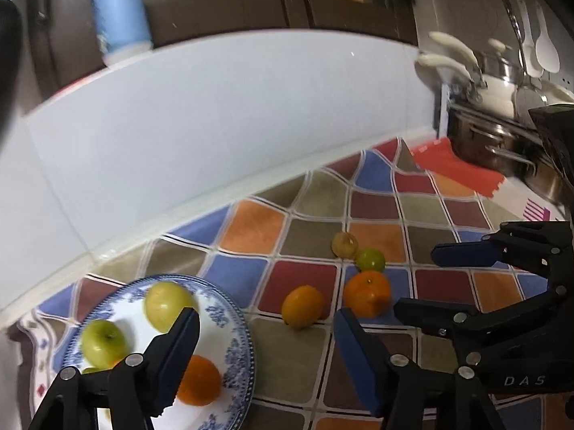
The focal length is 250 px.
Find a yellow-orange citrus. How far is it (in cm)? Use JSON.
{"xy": [303, 307], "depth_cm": 19.4}
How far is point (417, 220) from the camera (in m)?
0.282
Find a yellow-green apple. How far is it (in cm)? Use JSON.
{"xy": [166, 305], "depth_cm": 19.6}
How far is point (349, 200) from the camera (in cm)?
33.9
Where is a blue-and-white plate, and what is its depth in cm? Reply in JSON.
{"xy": [228, 413], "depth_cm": 14.7}
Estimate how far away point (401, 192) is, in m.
0.334
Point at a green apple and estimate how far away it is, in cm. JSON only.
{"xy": [102, 343], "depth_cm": 17.3}
